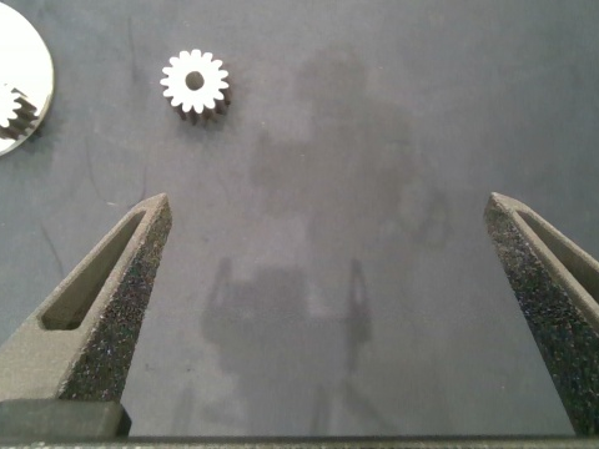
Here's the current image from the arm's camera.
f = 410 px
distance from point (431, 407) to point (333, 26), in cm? 32.7 cm
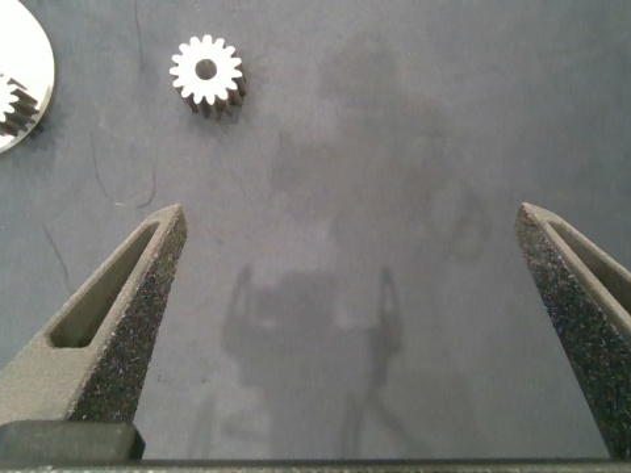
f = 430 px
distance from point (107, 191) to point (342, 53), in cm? 20.9 cm
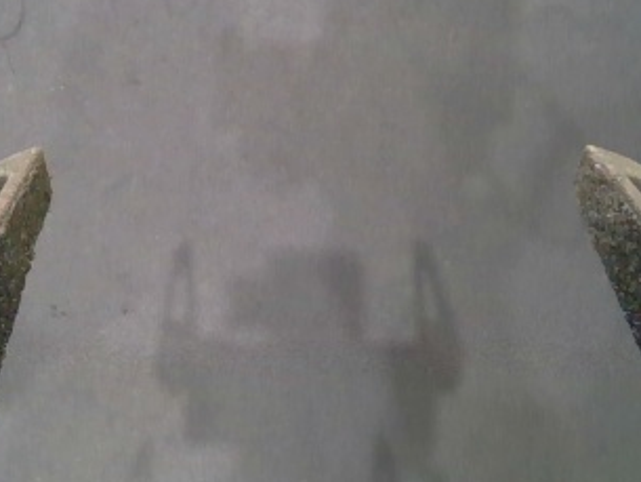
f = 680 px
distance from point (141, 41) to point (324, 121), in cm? 9.2 cm
